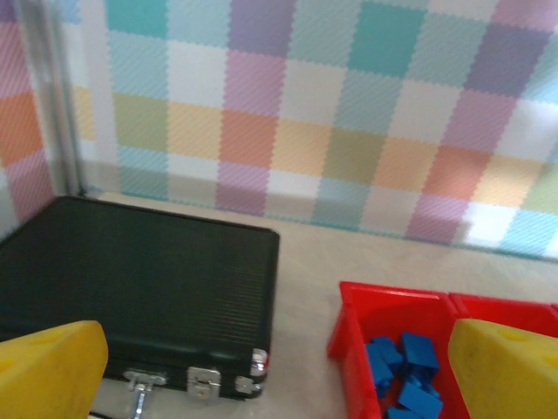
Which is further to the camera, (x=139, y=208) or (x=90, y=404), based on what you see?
(x=139, y=208)

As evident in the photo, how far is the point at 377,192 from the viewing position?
59.0cm

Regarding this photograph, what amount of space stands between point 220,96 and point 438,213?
422mm

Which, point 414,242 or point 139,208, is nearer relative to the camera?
point 139,208

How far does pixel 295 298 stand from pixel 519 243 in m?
0.466

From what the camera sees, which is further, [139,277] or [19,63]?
[19,63]

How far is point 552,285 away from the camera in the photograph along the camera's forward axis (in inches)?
21.49

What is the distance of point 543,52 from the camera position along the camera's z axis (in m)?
0.472

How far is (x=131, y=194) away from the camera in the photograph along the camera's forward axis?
61.4cm

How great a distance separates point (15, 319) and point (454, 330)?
0.322 m

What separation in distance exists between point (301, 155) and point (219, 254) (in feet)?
0.822

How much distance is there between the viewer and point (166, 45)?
1.621 ft

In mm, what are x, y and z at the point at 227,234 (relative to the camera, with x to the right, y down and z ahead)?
(-57, 29, 420)

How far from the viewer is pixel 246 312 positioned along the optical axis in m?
0.320

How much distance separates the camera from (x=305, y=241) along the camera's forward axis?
1.819 feet

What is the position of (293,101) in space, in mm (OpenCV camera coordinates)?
(30, -167, 523)

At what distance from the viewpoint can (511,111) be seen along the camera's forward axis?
20.15 inches
